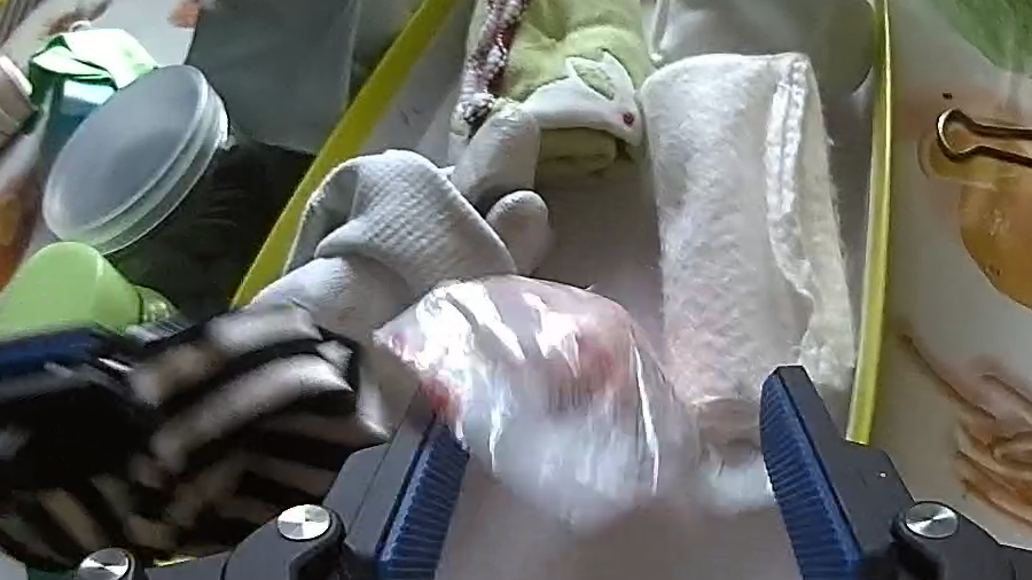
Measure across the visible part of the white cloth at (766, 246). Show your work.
Actual size ≈ 4.2 cm
Edges: (661, 255), (840, 240)
Size in pixels = √((840 - 661)² + (255 - 240)²) = 180 px
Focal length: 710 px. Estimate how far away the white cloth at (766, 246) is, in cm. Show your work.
Distance = focal length × actual size / size in pixels = 710 × 4.2 / 180 = 16.6 cm
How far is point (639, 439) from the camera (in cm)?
11.2
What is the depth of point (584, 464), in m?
0.108
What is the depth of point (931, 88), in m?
0.220
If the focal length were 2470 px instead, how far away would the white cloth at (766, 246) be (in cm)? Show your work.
Distance = focal length × actual size / size in pixels = 2470 × 4.2 / 180 = 57.6 cm
